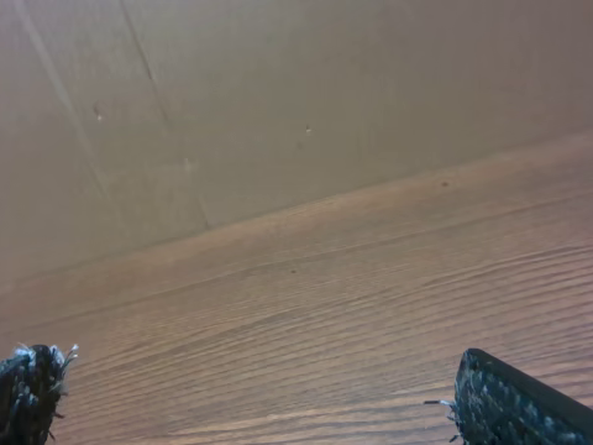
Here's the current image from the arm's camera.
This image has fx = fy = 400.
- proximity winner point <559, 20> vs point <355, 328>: Point <355, 328>.
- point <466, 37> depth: 54.5 centimetres.
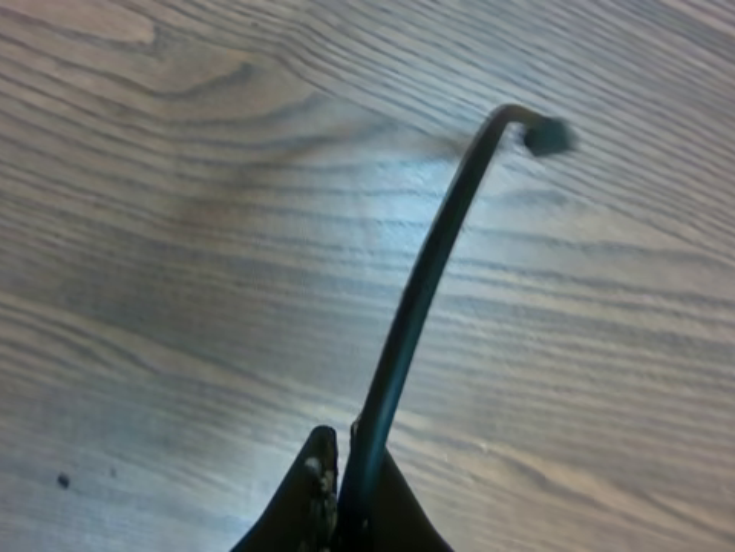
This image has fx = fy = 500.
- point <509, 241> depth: 22.5 centimetres.
